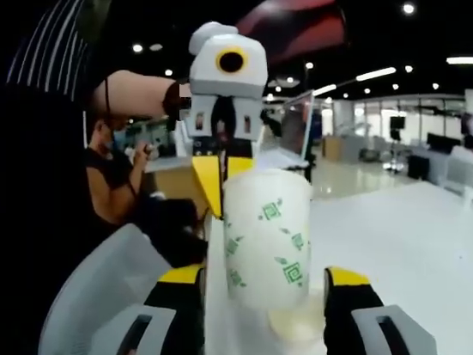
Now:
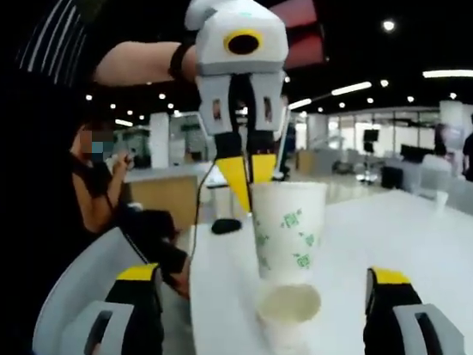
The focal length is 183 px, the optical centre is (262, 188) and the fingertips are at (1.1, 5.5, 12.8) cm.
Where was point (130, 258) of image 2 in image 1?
[145, 253]
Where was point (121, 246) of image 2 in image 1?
[134, 243]
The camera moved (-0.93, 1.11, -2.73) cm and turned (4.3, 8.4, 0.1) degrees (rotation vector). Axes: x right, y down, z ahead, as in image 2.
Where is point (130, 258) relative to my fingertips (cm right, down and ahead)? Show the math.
Same point in image 1: (145, 253)
Lens distortion: too large to triangulate
Estimated depth ≈ 22.9 cm
Right of the camera ≈ -22.0 cm
Down from the camera ≈ 11.6 cm
From the fingertips = (right, down, depth) - fingertips = (-22.0, 11.6, 22.9) - (1.1, 5.5, 12.8) = (-23.1, 6.1, 10.1) cm
Between the fingers? no
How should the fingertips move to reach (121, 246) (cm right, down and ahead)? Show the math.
Same point in image 1: (134, 243)
Lens distortion: too large to triangulate
Estimated depth ≈ 22.0 cm
Right of the camera ≈ -23.0 cm
Down from the camera ≈ 9.4 cm
From the fingertips = (right, down, depth) - fingertips = (-23.0, 9.4, 22.0) - (1.1, 5.5, 12.8) = (-24.1, 3.9, 9.2) cm
Between the fingers? no
